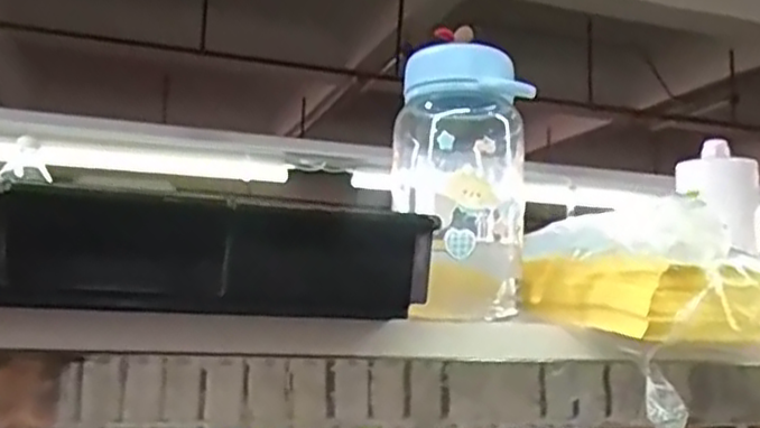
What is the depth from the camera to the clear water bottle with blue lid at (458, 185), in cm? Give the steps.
Edge pixels: (467, 25), (440, 319)
Actual span across the line of sight: about 16.8 cm
Span in the image = sqrt((467 - 440)^2 + (319 - 25)^2) = 295 px
Focal length: about 780 px
Depth = focal length * actual span / span in the image = 780 * 16.8 / 295 = 44.4 cm
